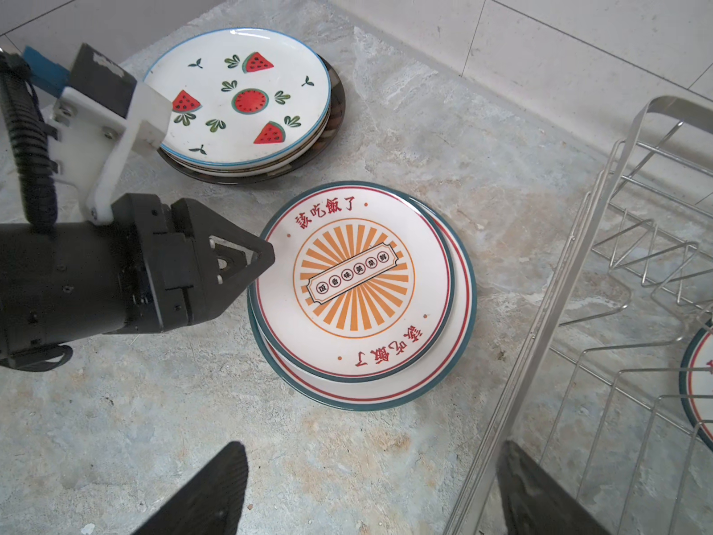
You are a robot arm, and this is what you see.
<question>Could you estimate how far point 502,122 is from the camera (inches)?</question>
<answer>15.4 in</answer>
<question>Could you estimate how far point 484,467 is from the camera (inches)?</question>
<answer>8.9 in</answer>
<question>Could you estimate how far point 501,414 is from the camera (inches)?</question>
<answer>9.6 in</answer>
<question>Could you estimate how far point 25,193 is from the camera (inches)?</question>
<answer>5.4 in</answer>
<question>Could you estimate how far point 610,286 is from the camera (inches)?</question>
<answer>11.5 in</answer>
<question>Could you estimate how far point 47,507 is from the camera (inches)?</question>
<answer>8.7 in</answer>
